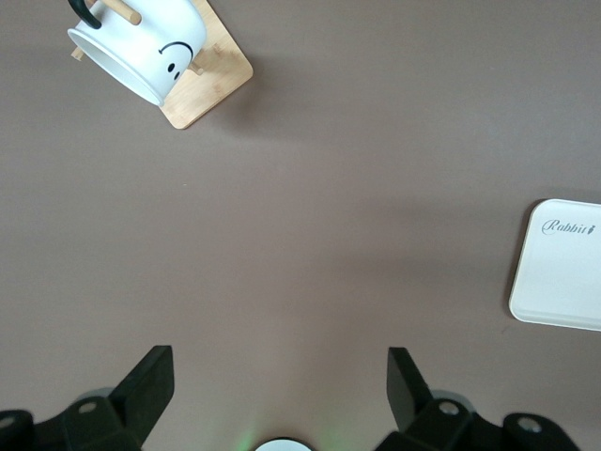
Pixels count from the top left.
offset fingertips→the white smiley cup, gripper frame, all three axes
=> left 4.9 in, up 7.9 in, forward 6.6 in
